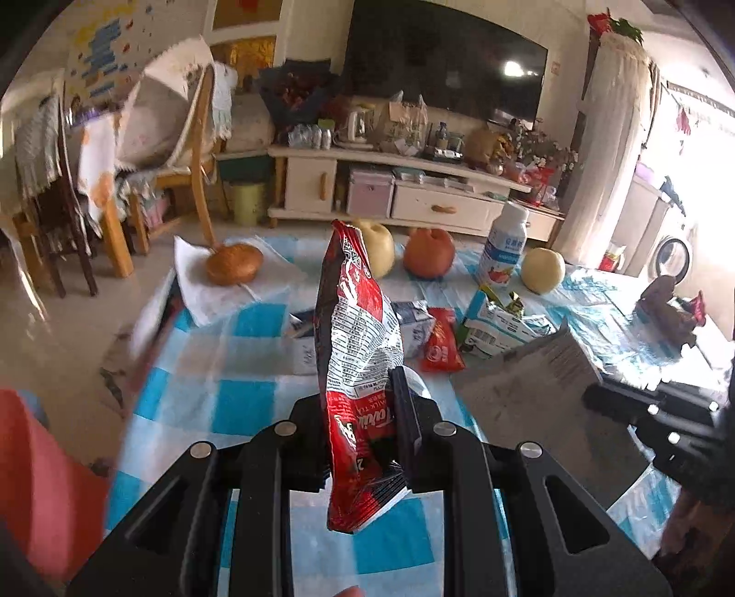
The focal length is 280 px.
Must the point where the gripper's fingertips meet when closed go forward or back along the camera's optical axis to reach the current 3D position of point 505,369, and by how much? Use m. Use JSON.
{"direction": "forward", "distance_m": 0.027}

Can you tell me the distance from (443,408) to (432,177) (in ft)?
4.594

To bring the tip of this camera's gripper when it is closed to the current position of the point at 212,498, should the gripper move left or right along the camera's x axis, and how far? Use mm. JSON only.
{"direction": "left", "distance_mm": 40}

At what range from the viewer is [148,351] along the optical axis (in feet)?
0.798

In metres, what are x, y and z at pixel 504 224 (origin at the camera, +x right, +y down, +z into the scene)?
(0.189, -0.112, 0.355)

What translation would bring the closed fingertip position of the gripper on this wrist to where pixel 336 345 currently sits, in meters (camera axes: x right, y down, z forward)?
(-0.010, -0.021, -0.039)

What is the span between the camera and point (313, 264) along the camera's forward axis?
1.307ft

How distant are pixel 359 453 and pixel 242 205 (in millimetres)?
1551

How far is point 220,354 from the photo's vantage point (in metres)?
0.251

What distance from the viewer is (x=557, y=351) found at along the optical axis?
147 millimetres

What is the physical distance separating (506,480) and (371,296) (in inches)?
3.22

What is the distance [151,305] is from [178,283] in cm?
4.7

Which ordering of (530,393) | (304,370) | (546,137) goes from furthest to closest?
(546,137), (304,370), (530,393)

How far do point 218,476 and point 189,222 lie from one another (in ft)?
5.886

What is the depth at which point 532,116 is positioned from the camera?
1288mm

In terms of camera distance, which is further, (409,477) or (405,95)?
(405,95)

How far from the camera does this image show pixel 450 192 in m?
1.364

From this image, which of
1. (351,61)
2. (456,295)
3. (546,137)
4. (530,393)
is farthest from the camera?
(546,137)

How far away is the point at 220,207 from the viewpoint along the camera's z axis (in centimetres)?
142.3

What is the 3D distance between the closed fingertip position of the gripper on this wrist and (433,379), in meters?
0.155

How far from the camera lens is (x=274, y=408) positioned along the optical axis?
0.219 meters

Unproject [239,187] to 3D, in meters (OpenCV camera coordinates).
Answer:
(-0.685, -0.612, 1.284)

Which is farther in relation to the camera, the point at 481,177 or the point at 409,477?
the point at 481,177

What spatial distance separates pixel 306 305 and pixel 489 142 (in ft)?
5.324

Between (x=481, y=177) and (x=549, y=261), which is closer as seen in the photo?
(x=549, y=261)

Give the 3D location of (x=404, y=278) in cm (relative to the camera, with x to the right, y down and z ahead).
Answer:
(4.9, -3.6, 40.0)

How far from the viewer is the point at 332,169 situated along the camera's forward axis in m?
1.249
